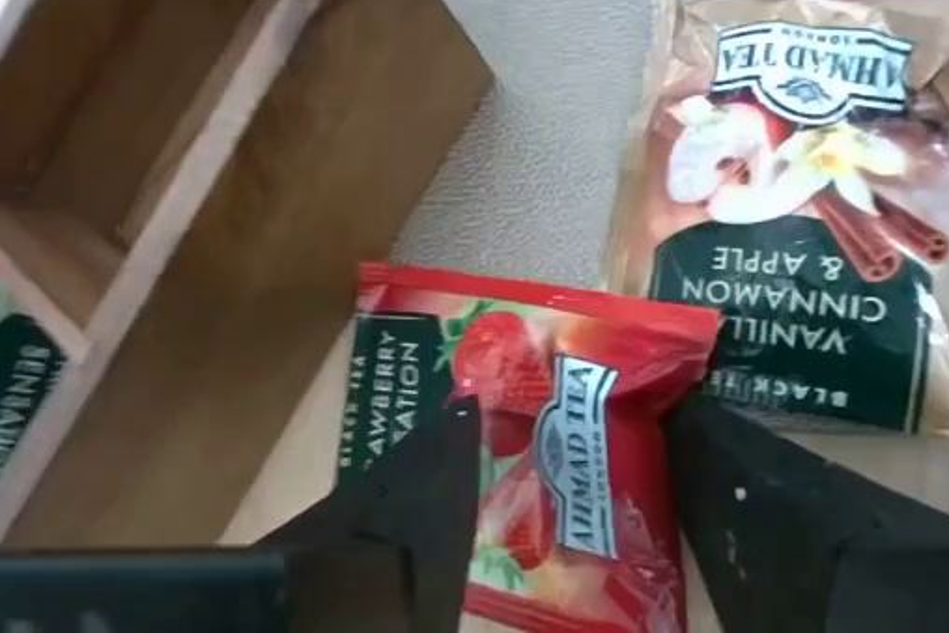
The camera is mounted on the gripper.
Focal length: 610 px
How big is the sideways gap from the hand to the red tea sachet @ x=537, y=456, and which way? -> left by 0.6 centimetres
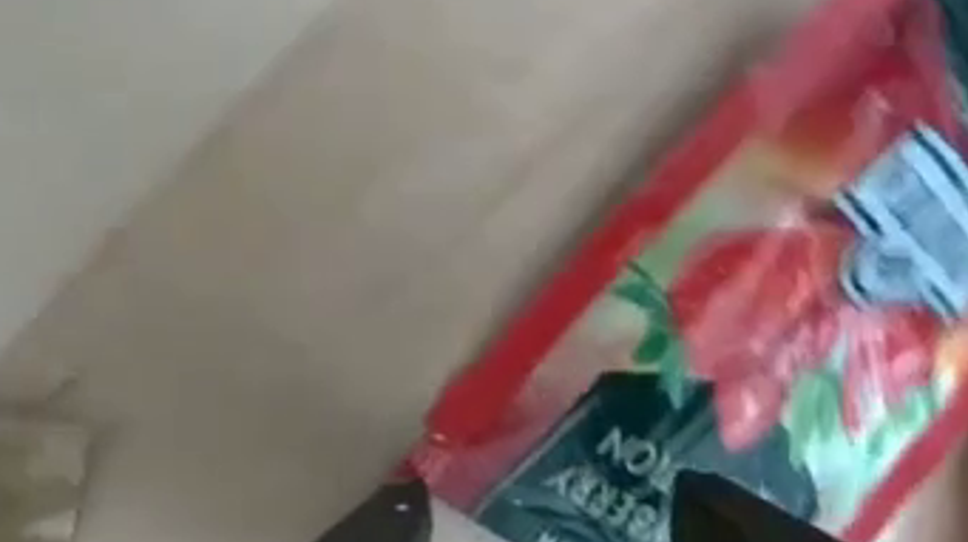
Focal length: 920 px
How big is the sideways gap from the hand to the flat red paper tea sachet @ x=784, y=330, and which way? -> right by 2.9 centimetres
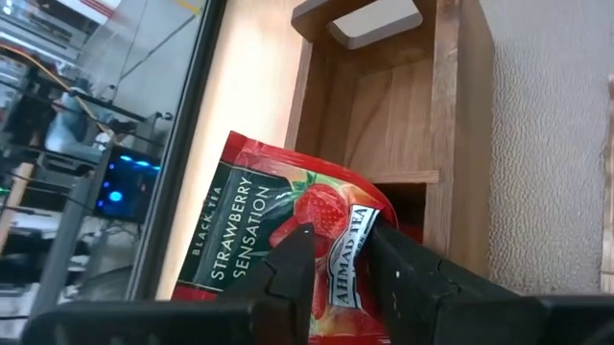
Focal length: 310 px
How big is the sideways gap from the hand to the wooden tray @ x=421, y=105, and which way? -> right by 4.5 centimetres
